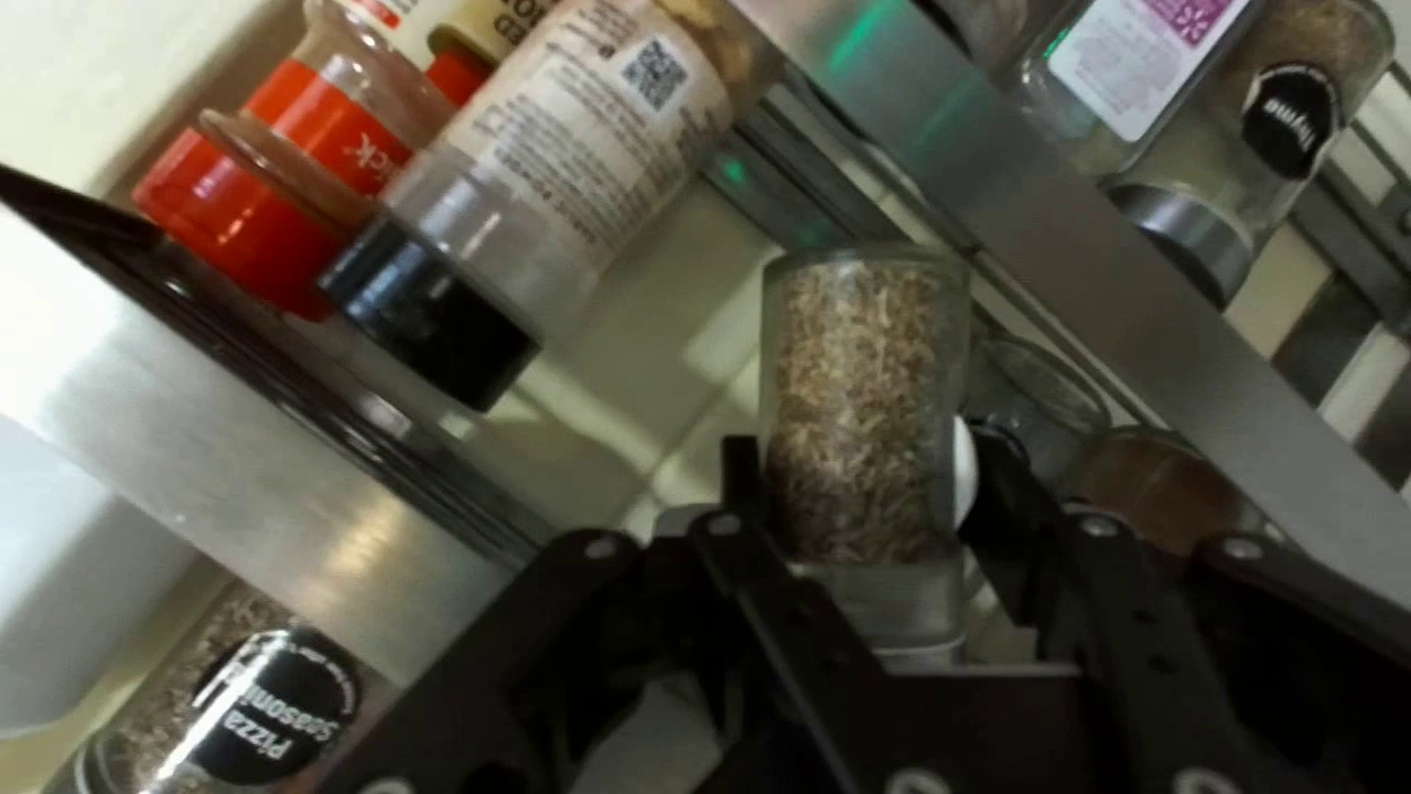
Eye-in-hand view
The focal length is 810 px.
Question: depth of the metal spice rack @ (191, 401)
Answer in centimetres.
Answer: 12.7

